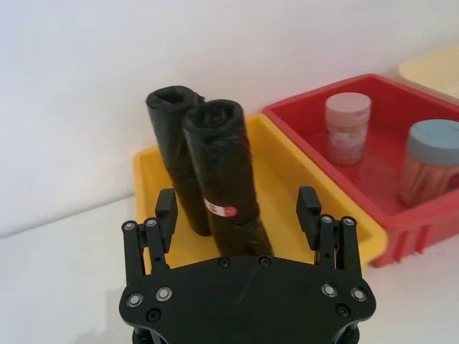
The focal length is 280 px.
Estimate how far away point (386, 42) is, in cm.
40.5
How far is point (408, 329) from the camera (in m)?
0.219
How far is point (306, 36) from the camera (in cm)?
35.9
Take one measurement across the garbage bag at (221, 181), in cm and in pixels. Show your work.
True span ≈ 4.0 cm
Opposite edges: (200, 186), (252, 175)
Apparent span = √((252 - 200)² + (186 - 175)²) = 53 px
